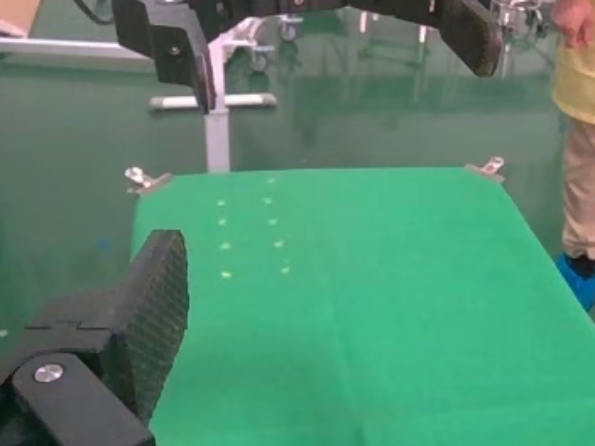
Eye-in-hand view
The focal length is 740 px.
<question>Okay, the spot at pixel (327,188) versus the spot at pixel (267,397): which one's closer to the camera?</question>
<answer>the spot at pixel (267,397)</answer>
<question>Checking: how far is the spot at pixel (343,284) from my camera right now? Roughly is fine.</question>
<answer>38 inches</answer>
<question>Camera distance of the spot at pixel (421,151)? Roughly is fine.</question>
<answer>98 inches</answer>
<question>The spot at pixel (534,440) is it farther from camera than the spot at pixel (264,227)?</question>
<answer>no</answer>
<question>Depth reading at the spot at pixel (164,134)? Roughly is fine.</question>
<answer>100 inches</answer>
<question>If you measured straight from the spot at pixel (343,284) to the spot at pixel (264,227) with a ruler, what would you get? Roughly is fine.</question>
<answer>7 inches</answer>
<question>how far away is the spot at pixel (267,397) from the spot at pixel (164,134)
Roughly is fine.</question>
<answer>72 inches</answer>
